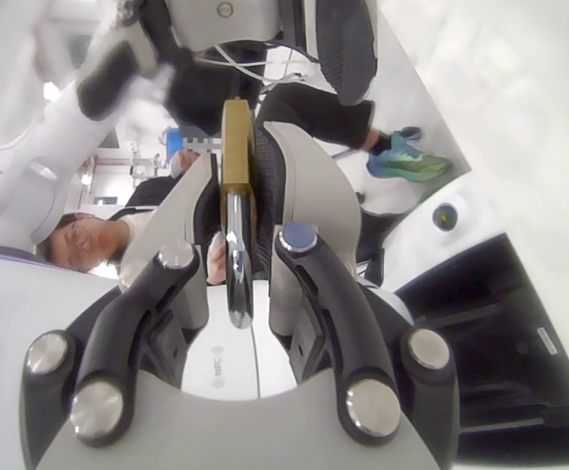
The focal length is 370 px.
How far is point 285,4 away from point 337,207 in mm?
129

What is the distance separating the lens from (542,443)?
23.20 inches

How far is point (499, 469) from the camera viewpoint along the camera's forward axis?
2.062ft

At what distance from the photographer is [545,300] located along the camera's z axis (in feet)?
0.802

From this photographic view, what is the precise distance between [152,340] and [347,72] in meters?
0.133

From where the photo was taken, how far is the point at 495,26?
24.7 cm

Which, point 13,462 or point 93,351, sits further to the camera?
point 13,462

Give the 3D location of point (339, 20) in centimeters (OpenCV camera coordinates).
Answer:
(2.4, -9.0, 14.4)

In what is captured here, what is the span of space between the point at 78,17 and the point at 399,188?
4.396 metres

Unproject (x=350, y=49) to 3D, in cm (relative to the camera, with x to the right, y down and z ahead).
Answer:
(2.9, -7.8, 14.6)

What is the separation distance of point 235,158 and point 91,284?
379 mm

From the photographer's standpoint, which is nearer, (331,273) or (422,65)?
(331,273)

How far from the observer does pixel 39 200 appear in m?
0.474

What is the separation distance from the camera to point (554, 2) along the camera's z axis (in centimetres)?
20.3

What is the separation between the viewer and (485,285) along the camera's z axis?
702mm

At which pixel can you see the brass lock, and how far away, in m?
(234, 143), 0.111 m

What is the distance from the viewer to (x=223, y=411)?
0.215 ft

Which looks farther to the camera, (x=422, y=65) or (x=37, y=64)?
(x=37, y=64)
